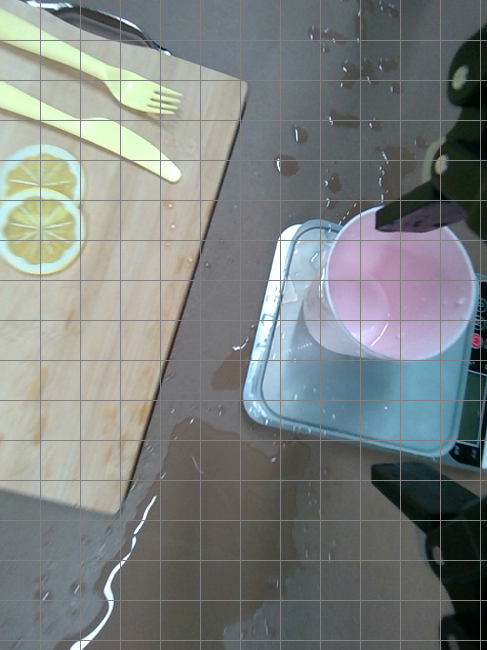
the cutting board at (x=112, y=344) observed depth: 26.9 centimeters.
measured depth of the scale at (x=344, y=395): 26.3 centimeters.
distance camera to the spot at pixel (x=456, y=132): 10.5 centimeters.
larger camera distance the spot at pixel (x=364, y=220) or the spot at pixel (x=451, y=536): The spot at pixel (x=364, y=220).
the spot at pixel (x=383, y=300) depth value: 27.2 centimeters.
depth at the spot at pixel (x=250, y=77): 32.3 centimeters.
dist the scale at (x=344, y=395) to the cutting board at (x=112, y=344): 16.1 centimeters.
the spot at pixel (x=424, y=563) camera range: 29.5 centimeters.
